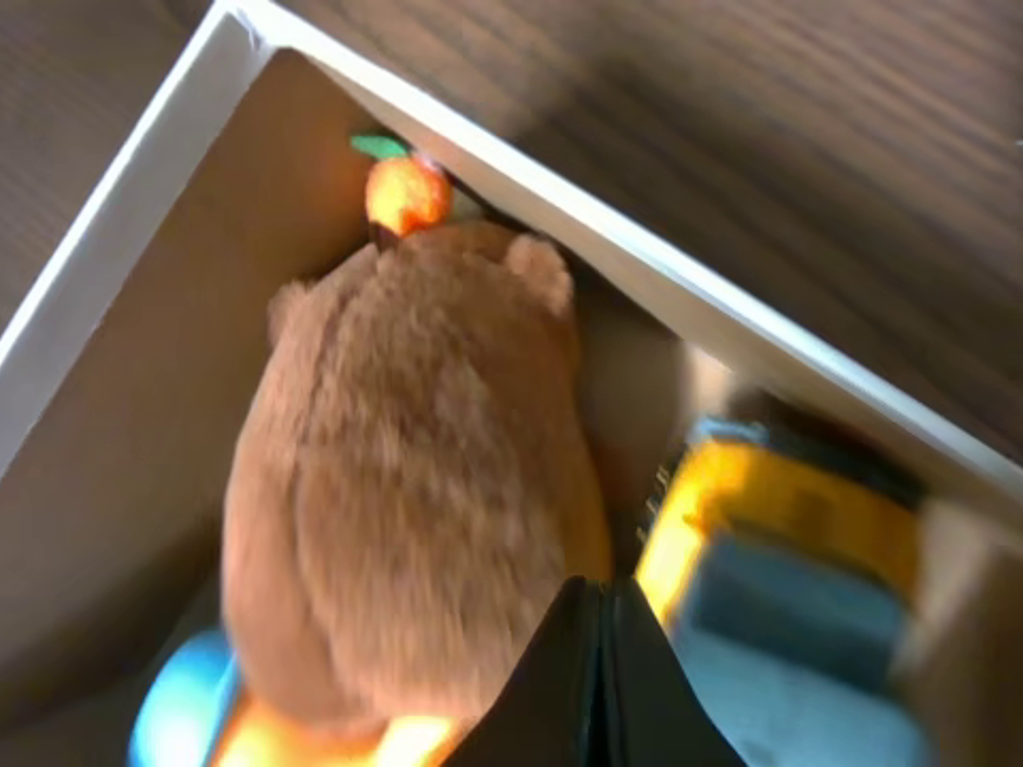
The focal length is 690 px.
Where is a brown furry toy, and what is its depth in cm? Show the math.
Position in the image: (416, 523)
Opposite edges: (368, 248), (436, 714)
Apparent span = √((436 - 368)² + (714 - 248)²) = 471 px
Real span ≈ 9.1 cm
Depth = focal length × real span / apparent span = 690 × 9.1 / 471 = 13.3 cm
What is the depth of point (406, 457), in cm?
12.5
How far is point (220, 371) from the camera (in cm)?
15.0
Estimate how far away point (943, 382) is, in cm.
18.6
